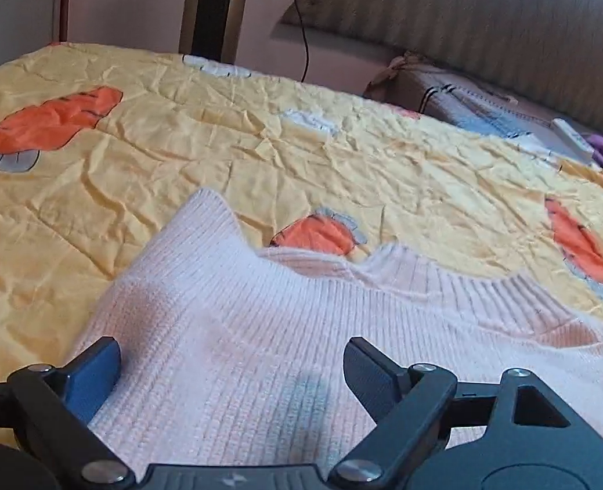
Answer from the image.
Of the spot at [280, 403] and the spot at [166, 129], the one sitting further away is the spot at [166, 129].
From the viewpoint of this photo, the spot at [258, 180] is 353 mm away.
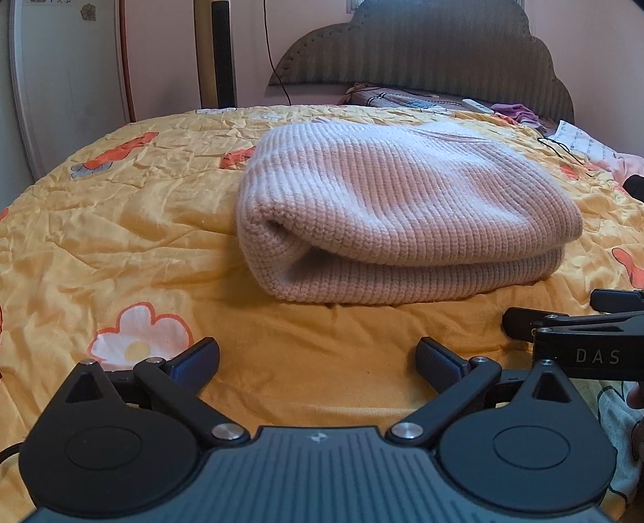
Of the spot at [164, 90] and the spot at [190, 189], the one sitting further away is the spot at [164, 90].
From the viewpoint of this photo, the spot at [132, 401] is 79 mm away.
